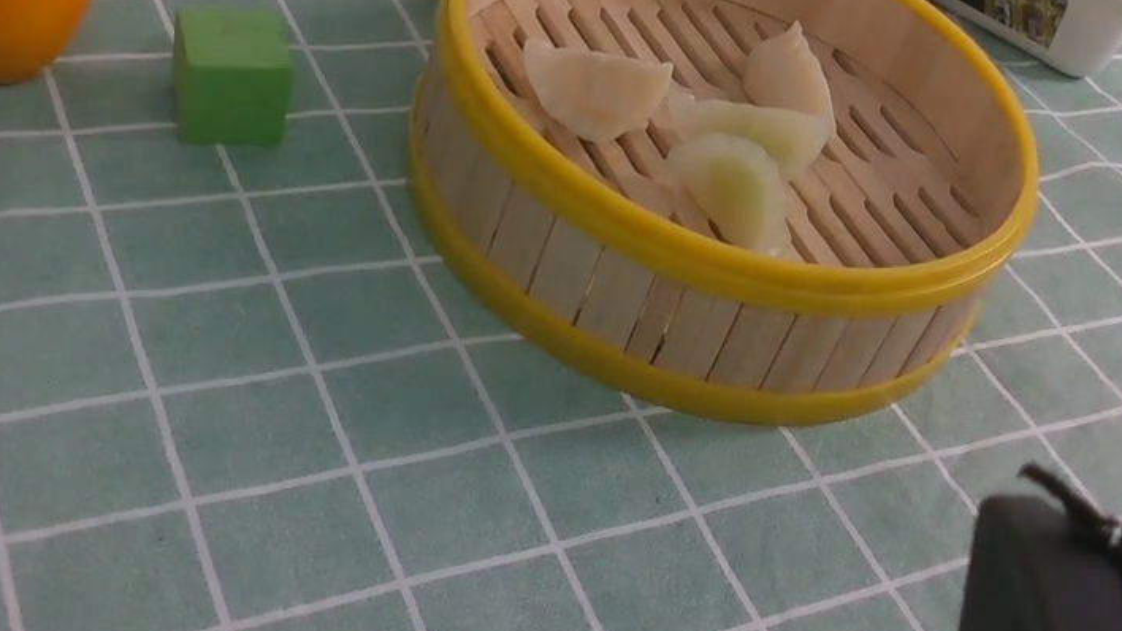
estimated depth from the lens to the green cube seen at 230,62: 499 mm.
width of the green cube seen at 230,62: 40 mm.
